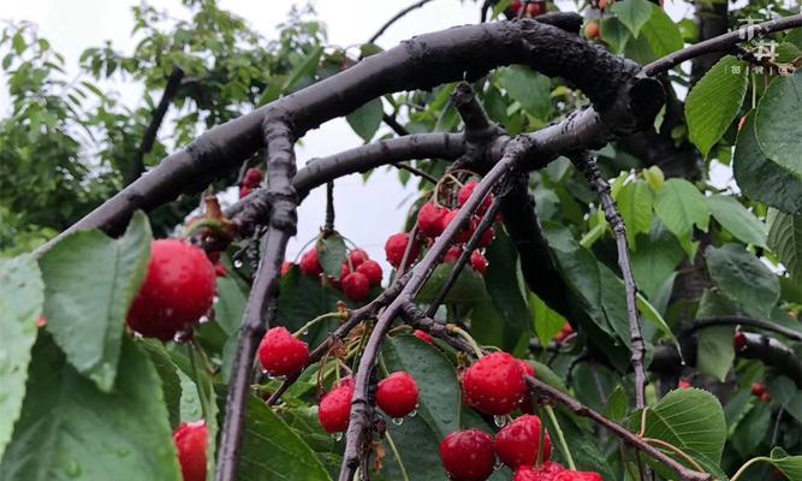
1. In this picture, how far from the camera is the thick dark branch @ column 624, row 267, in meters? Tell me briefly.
0.512 meters or so.
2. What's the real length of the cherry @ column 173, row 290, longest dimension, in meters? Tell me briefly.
It's about 0.021 meters long.
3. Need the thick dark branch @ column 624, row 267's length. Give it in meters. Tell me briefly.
It measures roughly 0.107 meters.
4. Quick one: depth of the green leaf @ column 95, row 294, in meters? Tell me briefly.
Around 0.264 meters.
